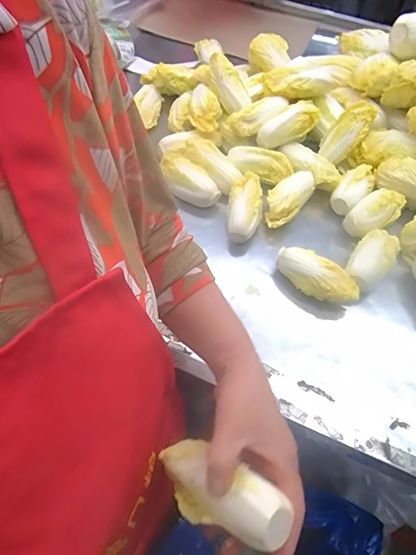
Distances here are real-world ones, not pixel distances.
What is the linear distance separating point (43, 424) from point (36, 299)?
0.199 feet

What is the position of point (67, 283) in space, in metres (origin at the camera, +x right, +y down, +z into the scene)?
(-0.070, 0.003, 0.194)

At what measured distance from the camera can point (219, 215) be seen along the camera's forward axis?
644 millimetres

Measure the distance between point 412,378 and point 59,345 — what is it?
1.493ft

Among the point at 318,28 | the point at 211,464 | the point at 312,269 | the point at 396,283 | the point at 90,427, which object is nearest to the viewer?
the point at 90,427

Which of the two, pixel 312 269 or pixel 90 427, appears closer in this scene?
pixel 90 427

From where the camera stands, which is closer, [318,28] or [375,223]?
[375,223]

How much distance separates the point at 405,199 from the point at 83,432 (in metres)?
0.595

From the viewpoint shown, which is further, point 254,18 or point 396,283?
point 254,18

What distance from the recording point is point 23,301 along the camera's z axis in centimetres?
18.1

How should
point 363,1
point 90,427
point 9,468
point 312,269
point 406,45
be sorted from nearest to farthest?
point 9,468 < point 90,427 < point 312,269 < point 406,45 < point 363,1

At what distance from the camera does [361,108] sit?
64.9 centimetres

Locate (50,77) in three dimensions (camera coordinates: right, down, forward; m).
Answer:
(-0.072, -0.092, 0.177)

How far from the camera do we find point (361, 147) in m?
0.668

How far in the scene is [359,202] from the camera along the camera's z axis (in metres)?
0.608

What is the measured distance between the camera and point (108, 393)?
21.7cm

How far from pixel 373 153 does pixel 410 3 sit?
1.962 meters

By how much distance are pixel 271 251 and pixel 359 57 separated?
49.8cm

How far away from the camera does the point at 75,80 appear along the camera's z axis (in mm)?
190

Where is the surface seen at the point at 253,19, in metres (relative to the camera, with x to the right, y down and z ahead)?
(0.129, -0.739, 1.107)

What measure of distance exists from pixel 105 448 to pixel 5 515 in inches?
2.31

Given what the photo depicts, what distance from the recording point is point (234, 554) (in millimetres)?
304

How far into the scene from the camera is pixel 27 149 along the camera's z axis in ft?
0.561
